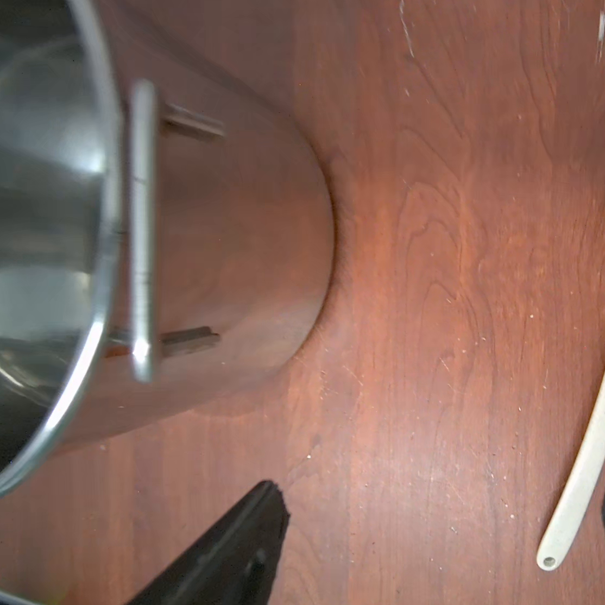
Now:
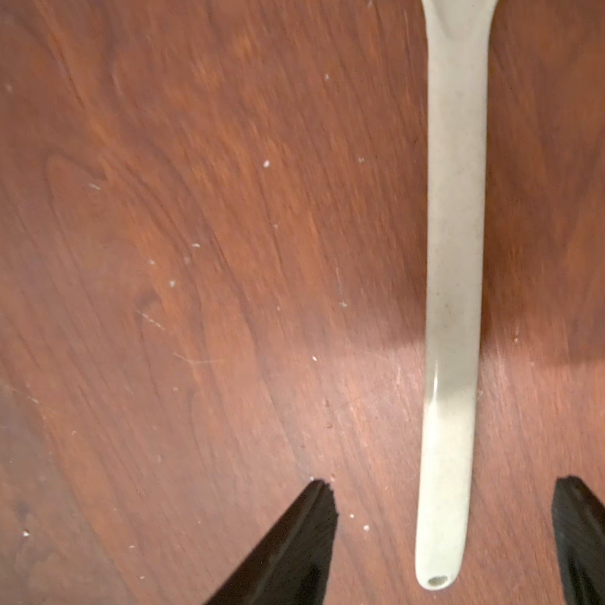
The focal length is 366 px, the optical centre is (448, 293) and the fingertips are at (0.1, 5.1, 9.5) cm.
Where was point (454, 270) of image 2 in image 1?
out of view
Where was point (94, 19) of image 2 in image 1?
[481, 244]
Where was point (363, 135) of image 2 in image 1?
[579, 319]
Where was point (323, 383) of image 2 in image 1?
[519, 422]
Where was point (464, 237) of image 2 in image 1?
out of view
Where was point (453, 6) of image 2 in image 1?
out of view
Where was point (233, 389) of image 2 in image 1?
[470, 410]
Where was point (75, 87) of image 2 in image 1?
[461, 263]
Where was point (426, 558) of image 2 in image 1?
[549, 541]
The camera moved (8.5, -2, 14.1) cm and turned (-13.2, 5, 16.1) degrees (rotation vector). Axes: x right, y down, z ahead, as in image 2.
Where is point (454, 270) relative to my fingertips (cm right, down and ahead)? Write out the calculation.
In image 1: out of view, so can't triangulate
Depth by eye: about 11.0 cm
Right of the camera = (x - centre x) * depth / focal length = (454 - 448) * 11.0 / 366 = 0.2 cm
Down from the camera = (y - centre y) * depth / focal length = (270 - 293) * 11.0 / 366 = -0.7 cm
From the fingertips = (right, down, depth) - fingertips = (0.2, -0.7, 11.0) - (0.1, 5.1, 9.5) = (0.1, -5.8, 1.5) cm
Would closing now pinch that exact spot? no
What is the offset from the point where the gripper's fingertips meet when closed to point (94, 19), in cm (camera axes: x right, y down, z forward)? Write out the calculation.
In image 1: (481, 244)
Lens distortion: small
With the camera's turn undone = (481, 244) rotated by (13.2, -5, -16.1) degrees = (422, 152)
Parallax in x = 422 - 94 = 328 px
Pixels from centre = 422 - 448 = -26 px
Depth = (focal length * move right - pixels from centre * move ahead) / parallax = (366 * 8.5 - (-26) * 14.1) / 328 = (3111 - (-366.6)) / 328 = 3477.6 / 328 = 10.6 cm
Right of the camera: about -10.3 cm
Down from the camera: about -7.4 cm
From the fingertips = (right, down, depth) - fingertips = (-10.3, -7.4, 10.6) - (0.1, 5.1, 9.5) = (-10.4, -12.5, 1.1) cm
Would closing now pinch that exact spot? no
